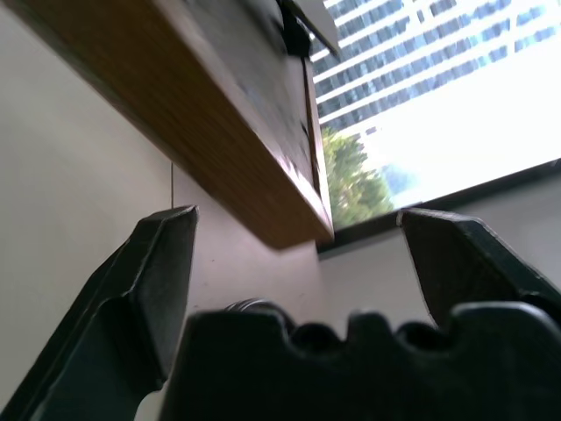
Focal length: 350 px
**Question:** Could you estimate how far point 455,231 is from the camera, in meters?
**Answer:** Approximately 0.076 m.

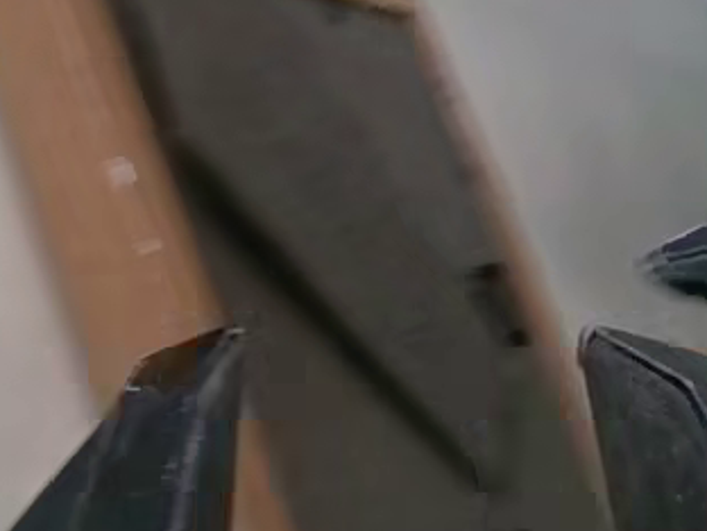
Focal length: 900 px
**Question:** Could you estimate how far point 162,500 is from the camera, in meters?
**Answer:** Approximately 0.067 m.

